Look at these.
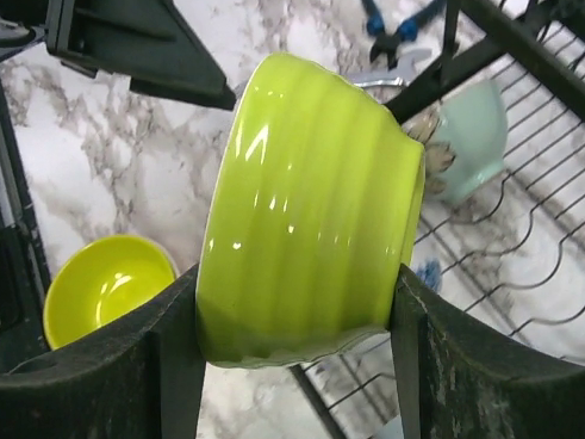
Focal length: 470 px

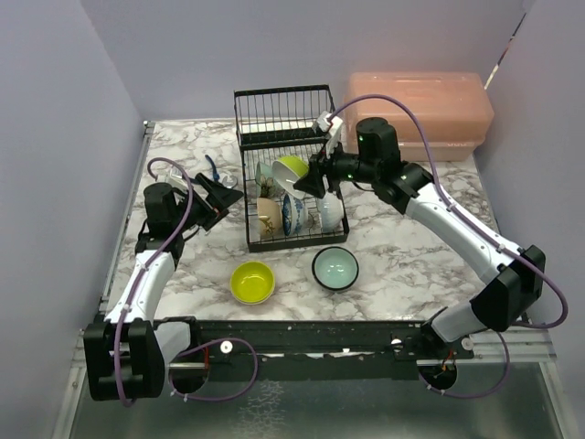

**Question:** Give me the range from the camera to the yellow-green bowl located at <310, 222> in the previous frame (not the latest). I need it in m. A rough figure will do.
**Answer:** 0.12 meters

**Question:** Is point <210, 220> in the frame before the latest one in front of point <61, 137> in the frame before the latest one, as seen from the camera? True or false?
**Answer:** true

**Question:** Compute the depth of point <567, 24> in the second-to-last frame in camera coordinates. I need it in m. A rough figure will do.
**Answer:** 0.44 meters

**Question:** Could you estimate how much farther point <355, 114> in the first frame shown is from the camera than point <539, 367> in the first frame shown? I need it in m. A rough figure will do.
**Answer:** 0.06 meters

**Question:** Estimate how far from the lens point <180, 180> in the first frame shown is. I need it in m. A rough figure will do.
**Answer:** 0.50 meters

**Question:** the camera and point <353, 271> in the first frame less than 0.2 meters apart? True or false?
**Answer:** true

